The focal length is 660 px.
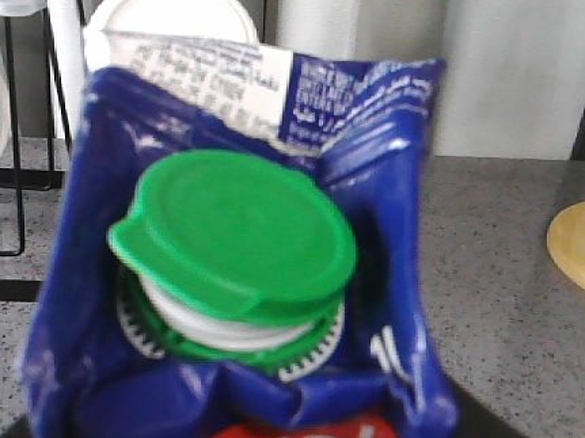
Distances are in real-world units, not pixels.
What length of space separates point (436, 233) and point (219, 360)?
395 millimetres

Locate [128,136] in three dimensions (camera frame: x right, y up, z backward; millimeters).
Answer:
(-22, 11, -89)

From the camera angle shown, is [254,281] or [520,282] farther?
[520,282]

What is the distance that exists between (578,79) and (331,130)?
0.468 metres

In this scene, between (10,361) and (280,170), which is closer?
(280,170)

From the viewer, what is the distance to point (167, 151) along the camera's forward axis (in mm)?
93

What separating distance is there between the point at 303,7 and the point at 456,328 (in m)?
0.251

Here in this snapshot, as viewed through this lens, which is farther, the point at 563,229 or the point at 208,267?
the point at 563,229

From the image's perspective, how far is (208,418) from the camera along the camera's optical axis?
0.244 feet

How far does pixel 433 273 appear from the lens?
417mm

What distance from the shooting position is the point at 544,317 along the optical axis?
15.07 inches

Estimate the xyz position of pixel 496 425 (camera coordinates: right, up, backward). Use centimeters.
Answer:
(2.5, -2.5, -8.5)

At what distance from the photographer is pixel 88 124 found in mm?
85

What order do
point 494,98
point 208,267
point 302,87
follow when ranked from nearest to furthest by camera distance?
point 208,267
point 302,87
point 494,98

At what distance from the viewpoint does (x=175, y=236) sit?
3.02 inches

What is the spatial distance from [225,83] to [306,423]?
0.049m

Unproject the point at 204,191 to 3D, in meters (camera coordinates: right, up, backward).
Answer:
(-0.011, 0.003, -0.084)

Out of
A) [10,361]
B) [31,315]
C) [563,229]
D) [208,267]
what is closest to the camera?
[208,267]

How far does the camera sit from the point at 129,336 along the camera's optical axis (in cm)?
7.7

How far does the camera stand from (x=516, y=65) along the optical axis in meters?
0.513

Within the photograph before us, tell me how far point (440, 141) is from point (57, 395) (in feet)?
1.706

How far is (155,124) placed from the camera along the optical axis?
0.302 feet
